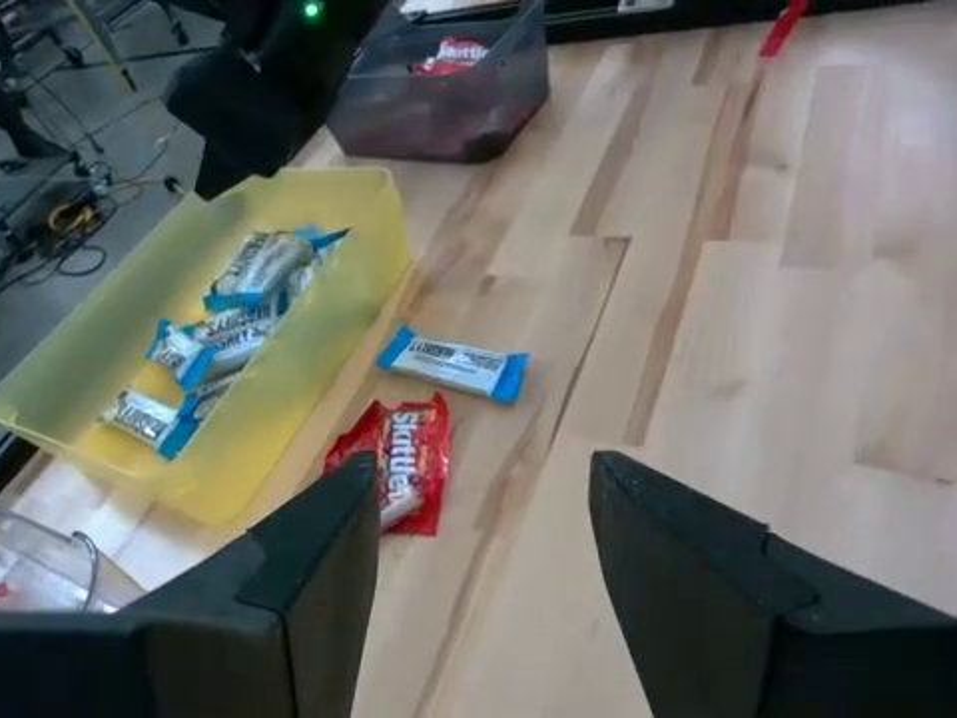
| camera depth of the red candy packet at <403, 431> | 35.6 cm. |
| the red candy packet at <403, 431> left-right relation to gripper | Left. |
